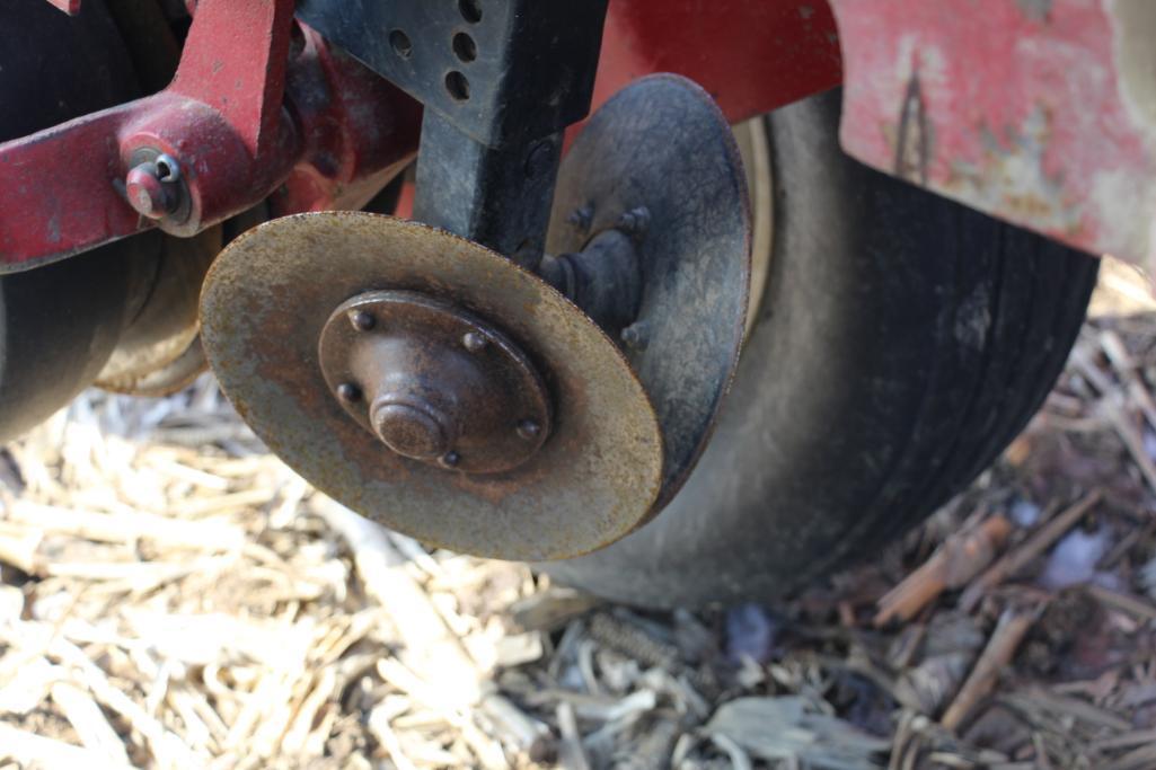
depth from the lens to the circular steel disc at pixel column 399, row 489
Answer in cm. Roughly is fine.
It's roughly 90 cm from the lens.

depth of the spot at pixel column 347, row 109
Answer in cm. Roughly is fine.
It's roughly 86 cm from the lens.

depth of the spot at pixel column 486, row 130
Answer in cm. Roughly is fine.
It's roughly 77 cm from the lens.

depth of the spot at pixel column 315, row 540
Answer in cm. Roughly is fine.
It's roughly 126 cm from the lens.

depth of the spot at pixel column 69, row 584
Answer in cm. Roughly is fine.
It's roughly 121 cm from the lens.

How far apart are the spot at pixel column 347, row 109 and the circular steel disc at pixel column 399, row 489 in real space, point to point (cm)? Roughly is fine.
approx 18 cm

